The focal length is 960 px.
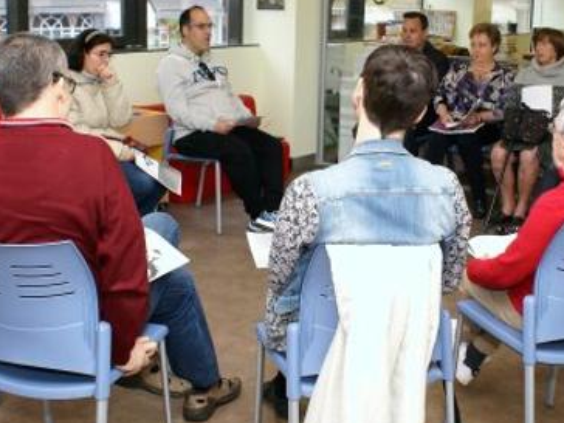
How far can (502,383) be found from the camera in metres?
3.61

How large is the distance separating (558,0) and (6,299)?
16.7 ft

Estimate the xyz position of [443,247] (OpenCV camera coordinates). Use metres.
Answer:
(0.43, 0.09, 2.52)

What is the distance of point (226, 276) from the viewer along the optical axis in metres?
4.80

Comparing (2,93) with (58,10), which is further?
(58,10)

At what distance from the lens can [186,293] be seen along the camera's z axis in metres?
3.04

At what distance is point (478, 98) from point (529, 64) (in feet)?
1.90

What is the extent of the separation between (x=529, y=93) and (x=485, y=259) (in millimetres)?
3139

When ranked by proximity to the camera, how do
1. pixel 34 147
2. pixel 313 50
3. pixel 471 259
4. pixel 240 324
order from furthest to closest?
1. pixel 313 50
2. pixel 240 324
3. pixel 471 259
4. pixel 34 147

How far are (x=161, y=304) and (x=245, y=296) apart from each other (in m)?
1.52

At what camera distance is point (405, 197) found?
7.56 ft

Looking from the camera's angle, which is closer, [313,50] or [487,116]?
[487,116]

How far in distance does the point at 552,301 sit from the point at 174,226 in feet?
4.32

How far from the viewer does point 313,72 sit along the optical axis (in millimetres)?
7281

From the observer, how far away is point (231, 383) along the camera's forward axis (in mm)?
3398

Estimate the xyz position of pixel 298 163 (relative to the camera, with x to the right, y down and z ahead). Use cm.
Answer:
(13, -37, 738)

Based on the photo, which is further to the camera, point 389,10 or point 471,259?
point 389,10

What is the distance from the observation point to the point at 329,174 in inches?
90.6

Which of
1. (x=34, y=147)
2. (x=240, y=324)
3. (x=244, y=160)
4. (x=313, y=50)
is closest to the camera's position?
(x=34, y=147)

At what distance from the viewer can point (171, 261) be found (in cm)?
280

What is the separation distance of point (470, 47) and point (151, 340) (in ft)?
13.8

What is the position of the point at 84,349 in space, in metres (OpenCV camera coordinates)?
(-0.49, 0.34, 2.41)

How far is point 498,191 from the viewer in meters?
5.93
